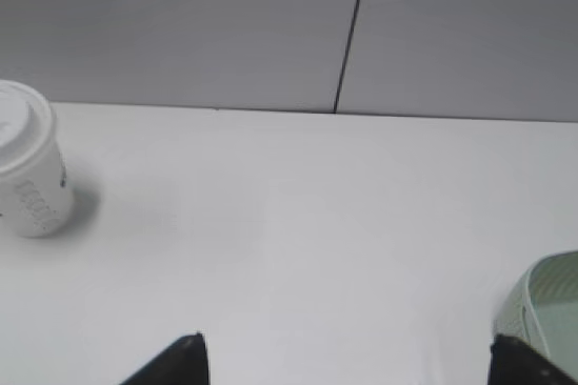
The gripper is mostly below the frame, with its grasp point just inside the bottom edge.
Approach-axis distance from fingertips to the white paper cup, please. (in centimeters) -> Looks like 28.1 cm.
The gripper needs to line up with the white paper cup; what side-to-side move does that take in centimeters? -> Estimate: 23.5 cm left.
